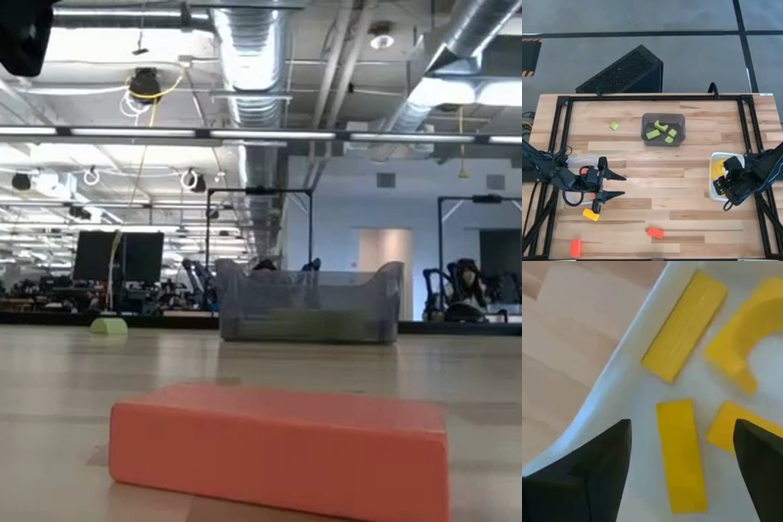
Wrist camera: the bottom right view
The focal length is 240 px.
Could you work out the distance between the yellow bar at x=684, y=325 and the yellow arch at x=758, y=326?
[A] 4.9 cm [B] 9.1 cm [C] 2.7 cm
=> A
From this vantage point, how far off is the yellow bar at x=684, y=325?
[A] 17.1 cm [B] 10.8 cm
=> A
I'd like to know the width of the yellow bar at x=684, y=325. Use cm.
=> 2.7 cm.
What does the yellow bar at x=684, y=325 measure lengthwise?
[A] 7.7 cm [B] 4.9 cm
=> A
